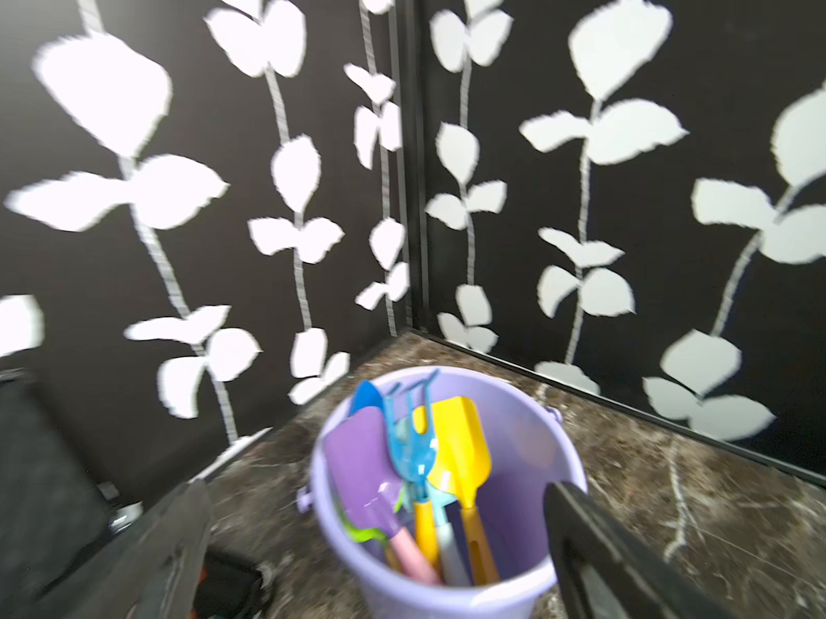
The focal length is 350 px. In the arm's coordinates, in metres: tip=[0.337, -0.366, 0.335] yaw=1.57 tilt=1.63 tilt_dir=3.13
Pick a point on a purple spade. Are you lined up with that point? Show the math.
Purple spade: pixel (359, 471)
Where the gripper would land, going straight down: below the picture
Gap right in the picture ≈ -0.031 m
Gap up in the picture ≈ 0.161 m
Picture right, in the arm's axes = (cos(yaw), sin(yaw)) = (cos(1.57), sin(1.57)) = (0.001, 1.000)
Picture up, in the arm's axes = (-sin(yaw), cos(yaw)) = (-1.000, 0.001)
Move = gap right × picture right + gap up × picture up = -0.031 × (0.001, 1.000) + 0.161 × (-1.000, 0.001) = (-0.161, -0.031) m
Target = tip + move = (0.337, -0.366) + (-0.161, -0.031) = (0.176, -0.397) m
Distance to move = √((-0.161)² + (-0.031)²) = 0.164 m
Lined up (within 0.02 m)? 0.164 ≥ 0.02, so no
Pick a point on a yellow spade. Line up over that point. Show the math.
Yellow spade: pixel (461, 449)
Where the gripper would land, going straight down: below the picture
Gap right in the picture ≈ 0.070 m
Gap up in the picture ≈ 0.204 m
Picture right, in the arm's axes = (cos(yaw), sin(yaw)) = (cos(1.57), sin(1.57)) = (0.001, 1.000)
Picture up, in the arm's axes = (-sin(yaw), cos(yaw)) = (-1.000, 0.001)
Move = gap right × picture right + gap up × picture up = 0.070 × (0.001, 1.000) + 0.204 × (-1.000, 0.001) = (-0.204, 0.070) m
Target = tip + move = (0.337, -0.366) + (-0.204, 0.070) = (0.133, -0.296) m
Distance to move = √((-0.204)² + 0.070²) = 0.216 m
Lined up before the move (within 0.02 m)? 0.216 ≥ 0.02, so no
